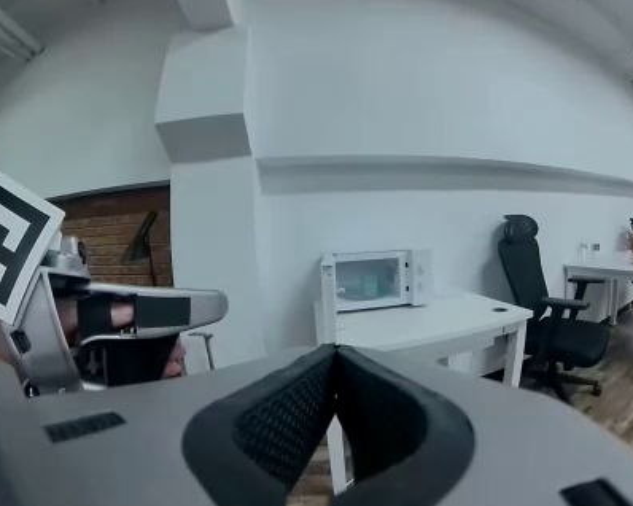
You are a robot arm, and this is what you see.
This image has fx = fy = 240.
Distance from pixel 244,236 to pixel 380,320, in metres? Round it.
0.66 m
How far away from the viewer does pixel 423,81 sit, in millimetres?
1035 mm
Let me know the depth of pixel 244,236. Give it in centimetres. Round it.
103 cm
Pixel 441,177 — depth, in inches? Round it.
48 in
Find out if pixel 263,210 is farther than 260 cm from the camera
Nope
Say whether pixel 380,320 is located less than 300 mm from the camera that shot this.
Nope
